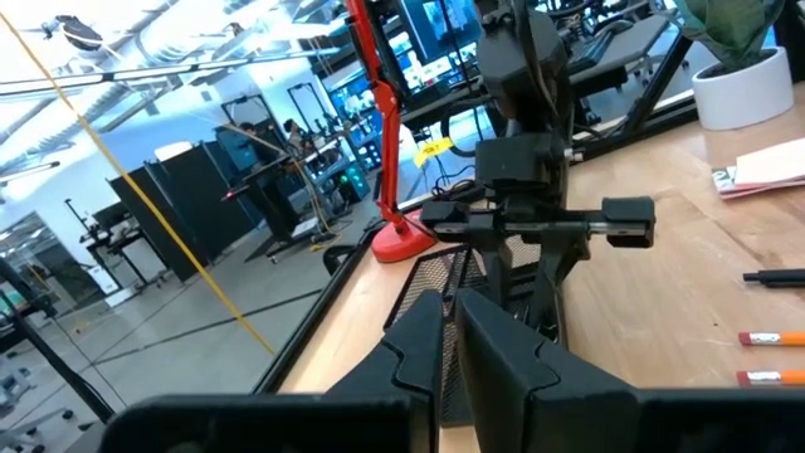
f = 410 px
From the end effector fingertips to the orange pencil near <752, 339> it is 263 millimeters.
